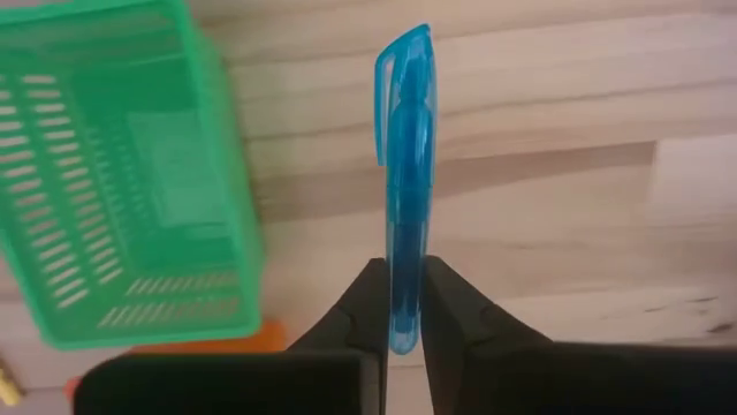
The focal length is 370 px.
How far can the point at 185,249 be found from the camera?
0.233 m

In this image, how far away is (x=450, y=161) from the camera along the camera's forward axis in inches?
8.35

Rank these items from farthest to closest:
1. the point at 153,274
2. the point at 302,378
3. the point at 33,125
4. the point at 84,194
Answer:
1. the point at 153,274
2. the point at 84,194
3. the point at 33,125
4. the point at 302,378

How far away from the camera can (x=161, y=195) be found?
223mm

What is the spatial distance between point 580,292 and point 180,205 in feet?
0.829

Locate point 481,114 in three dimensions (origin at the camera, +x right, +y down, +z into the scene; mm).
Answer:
(63, -52, 204)

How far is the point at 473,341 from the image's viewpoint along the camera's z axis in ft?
0.203

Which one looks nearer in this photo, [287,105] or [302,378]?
[302,378]

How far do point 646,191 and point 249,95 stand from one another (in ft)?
0.759

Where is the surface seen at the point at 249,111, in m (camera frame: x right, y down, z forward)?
(-0.064, -0.055, 0.207)

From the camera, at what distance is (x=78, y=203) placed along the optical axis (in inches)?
8.15

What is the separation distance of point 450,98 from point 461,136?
21mm

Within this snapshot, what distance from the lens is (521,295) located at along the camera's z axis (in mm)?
236

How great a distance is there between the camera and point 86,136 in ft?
0.693

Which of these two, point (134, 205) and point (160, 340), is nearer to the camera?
point (160, 340)

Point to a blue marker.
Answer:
(405,173)

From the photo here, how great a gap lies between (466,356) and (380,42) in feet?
0.566

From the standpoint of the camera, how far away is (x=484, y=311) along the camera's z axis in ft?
0.237
